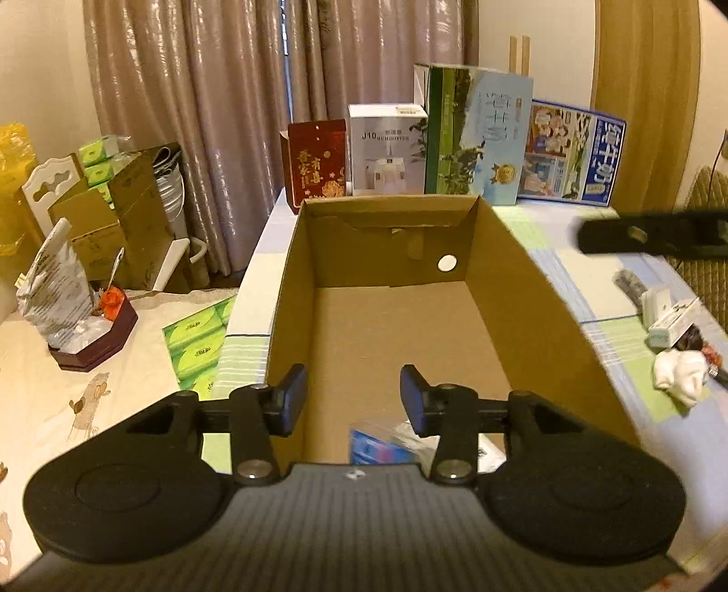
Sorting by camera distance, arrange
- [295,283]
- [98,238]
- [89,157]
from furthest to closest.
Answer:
[89,157]
[98,238]
[295,283]

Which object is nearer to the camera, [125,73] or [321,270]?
[321,270]

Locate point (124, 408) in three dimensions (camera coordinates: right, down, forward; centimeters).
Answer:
(-50.7, 26.3, 58.6)

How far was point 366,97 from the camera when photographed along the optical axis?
1.308 meters

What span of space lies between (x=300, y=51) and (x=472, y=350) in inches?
52.95

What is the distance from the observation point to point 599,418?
0.171 metres

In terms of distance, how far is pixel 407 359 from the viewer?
359 millimetres

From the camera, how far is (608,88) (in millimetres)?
554

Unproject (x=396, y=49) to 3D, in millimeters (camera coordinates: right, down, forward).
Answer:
(171, -996, 1156)

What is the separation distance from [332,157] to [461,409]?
564 millimetres

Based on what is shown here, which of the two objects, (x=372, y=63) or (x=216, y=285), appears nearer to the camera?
(x=372, y=63)

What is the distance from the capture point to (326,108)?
133.8cm

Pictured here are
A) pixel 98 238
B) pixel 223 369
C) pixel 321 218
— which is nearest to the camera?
pixel 223 369

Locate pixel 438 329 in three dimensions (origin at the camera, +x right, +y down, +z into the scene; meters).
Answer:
(0.097, 0.047, 0.390)

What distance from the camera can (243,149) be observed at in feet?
4.712

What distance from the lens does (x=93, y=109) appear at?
46.38 inches

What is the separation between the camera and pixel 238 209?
1.577 metres

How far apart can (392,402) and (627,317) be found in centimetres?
37.6

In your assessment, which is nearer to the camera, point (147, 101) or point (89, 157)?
point (89, 157)

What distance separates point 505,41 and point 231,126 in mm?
1210

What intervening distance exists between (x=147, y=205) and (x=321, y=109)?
816mm

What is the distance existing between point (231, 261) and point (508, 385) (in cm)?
164.9

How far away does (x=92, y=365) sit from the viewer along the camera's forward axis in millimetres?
666
